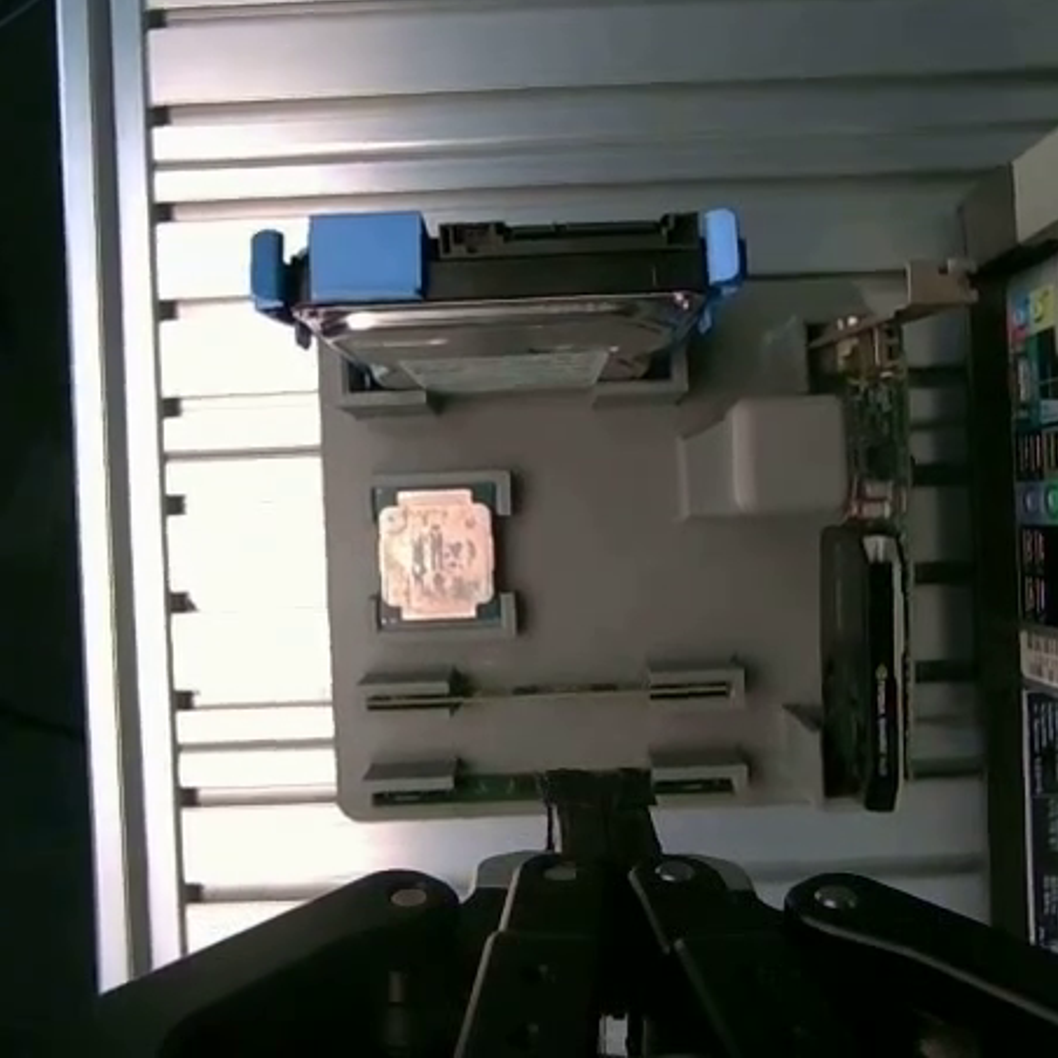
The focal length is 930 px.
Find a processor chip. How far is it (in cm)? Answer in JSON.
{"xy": [436, 555], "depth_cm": 35.0}
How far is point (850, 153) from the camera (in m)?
0.37
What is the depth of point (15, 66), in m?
1.19
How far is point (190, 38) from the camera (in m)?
0.37
